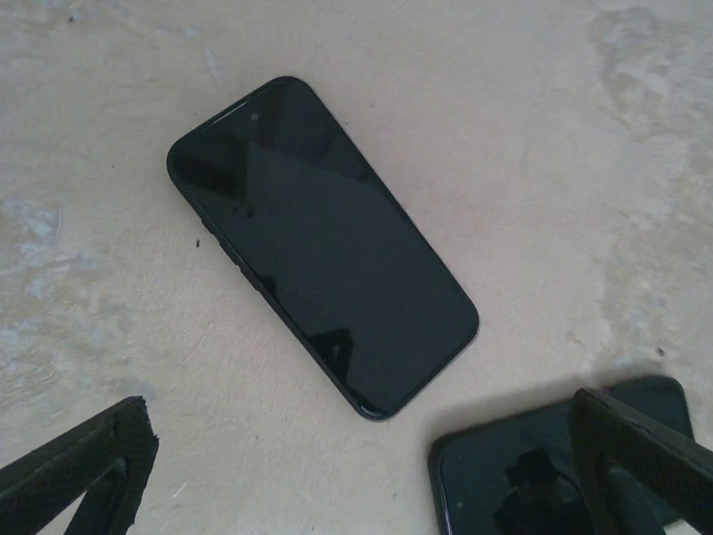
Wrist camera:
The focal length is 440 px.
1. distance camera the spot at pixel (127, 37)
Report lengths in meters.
0.189 meters
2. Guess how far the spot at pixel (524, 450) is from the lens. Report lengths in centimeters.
20.7 centimeters
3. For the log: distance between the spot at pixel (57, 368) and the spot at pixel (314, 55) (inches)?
7.0 inches
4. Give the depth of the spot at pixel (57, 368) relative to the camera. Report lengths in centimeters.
16.9 centimeters
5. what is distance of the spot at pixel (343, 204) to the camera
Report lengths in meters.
0.199 meters
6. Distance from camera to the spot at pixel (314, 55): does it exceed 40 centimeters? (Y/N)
N
